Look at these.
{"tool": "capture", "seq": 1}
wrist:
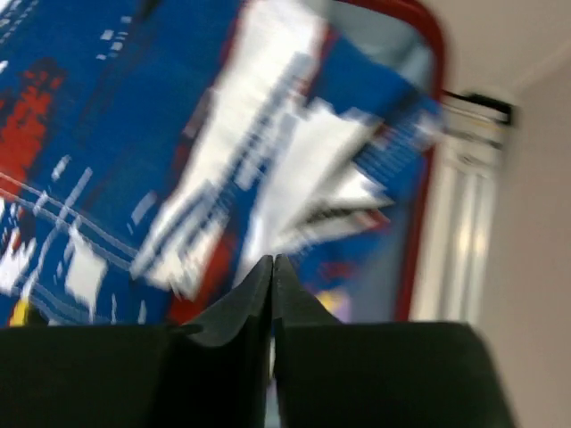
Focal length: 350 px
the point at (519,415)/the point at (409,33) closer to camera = point at (409,33)
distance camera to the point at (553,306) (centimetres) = 32.2
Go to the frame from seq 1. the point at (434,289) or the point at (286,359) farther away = point at (434,289)
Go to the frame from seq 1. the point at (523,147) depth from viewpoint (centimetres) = 39.1
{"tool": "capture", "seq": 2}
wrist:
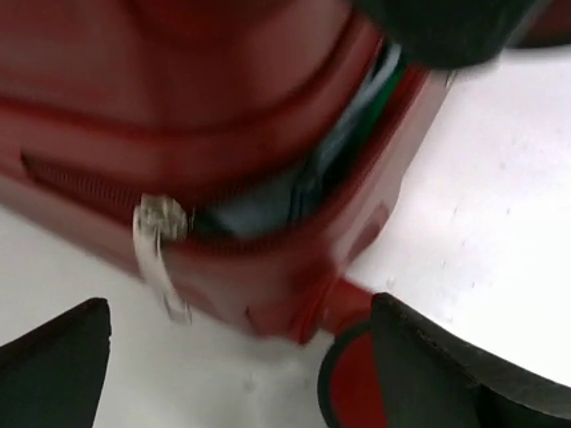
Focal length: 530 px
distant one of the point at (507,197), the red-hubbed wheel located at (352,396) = point at (507,197)
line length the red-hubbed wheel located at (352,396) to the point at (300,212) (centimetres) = 7.7
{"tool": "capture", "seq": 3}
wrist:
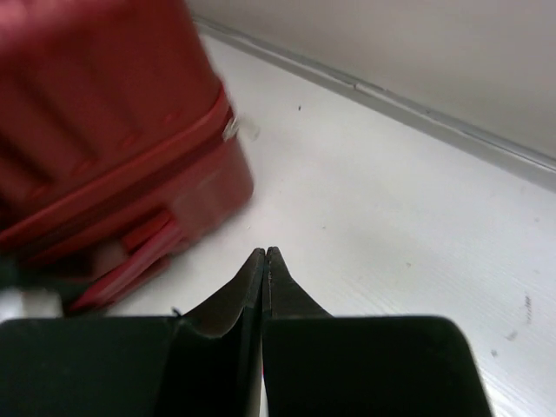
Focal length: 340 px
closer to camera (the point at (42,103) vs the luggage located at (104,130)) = point at (42,103)
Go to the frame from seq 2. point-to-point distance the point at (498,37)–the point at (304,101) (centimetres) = 5.6
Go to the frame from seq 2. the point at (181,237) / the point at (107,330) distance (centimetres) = 3.3
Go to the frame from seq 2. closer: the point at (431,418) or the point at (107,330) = point at (431,418)
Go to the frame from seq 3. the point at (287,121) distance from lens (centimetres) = 43.3
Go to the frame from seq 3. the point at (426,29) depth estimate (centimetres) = 35.8
